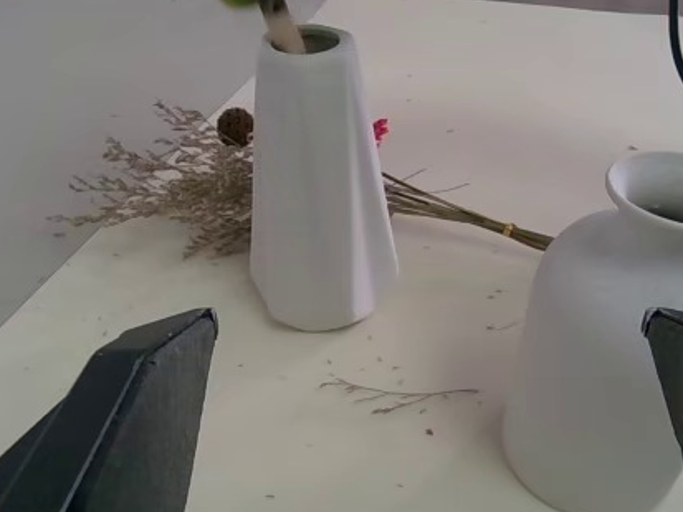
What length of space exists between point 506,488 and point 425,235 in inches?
7.09

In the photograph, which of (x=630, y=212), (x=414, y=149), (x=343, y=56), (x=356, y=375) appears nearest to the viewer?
(x=630, y=212)

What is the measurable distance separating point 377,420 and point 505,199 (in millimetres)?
202

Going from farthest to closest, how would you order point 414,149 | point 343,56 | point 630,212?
1. point 414,149
2. point 343,56
3. point 630,212

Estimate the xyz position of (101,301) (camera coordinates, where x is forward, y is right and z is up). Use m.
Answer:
(0.376, -0.136, -0.026)

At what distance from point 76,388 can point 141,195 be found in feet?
1.245

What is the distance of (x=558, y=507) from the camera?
0.254 meters

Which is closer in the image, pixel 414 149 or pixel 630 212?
pixel 630 212

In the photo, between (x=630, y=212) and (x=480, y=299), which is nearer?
(x=630, y=212)

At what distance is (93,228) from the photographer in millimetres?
431

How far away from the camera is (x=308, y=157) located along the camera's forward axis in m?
0.296

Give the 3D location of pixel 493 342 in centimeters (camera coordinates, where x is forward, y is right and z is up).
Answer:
(33.4, 7.9, -4.5)

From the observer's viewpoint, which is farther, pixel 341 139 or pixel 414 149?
pixel 414 149

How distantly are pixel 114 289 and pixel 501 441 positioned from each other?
23.3 centimetres

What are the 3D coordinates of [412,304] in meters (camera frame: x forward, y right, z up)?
(0.360, 0.040, -0.027)

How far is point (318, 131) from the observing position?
0.943 ft

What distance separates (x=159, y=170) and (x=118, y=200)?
5.4cm

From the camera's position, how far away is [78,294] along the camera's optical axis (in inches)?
15.03

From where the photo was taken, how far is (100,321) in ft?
1.194

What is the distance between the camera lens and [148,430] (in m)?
0.073

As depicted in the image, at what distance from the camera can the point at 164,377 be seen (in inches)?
3.16

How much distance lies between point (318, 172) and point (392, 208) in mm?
114

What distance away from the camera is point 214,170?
0.402m
